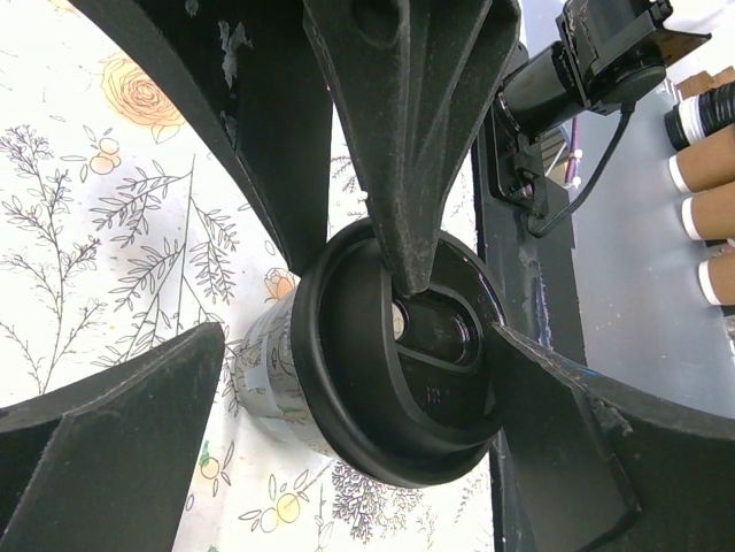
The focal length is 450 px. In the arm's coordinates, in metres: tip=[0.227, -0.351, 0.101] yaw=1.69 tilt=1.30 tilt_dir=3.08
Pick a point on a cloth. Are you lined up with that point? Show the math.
Cloth: pixel (133, 242)
Spot straight below the gripper: (354, 334)
Error right in the picture ~ -0.064 m
Error up in the picture ~ 0.049 m
Picture right, in the arm's axes = (cos(yaw), sin(yaw)) = (cos(1.69), sin(1.69)) = (-0.119, 0.993)
Picture up, in the arm's axes = (-sin(yaw), cos(yaw)) = (-0.993, -0.119)
Move = error right * picture right + error up * picture up = -0.064 * (-0.119, 0.993) + 0.049 * (-0.993, -0.119) = (-0.041, -0.069) m
Target = tip + move = (0.227, -0.351) + (-0.041, -0.069) = (0.186, -0.420) m
Length of the move = sqrt((-0.041)**2 + (-0.069)**2) = 0.080 m
Lined up (within 0.02 m)? 0.080 >= 0.02, so no
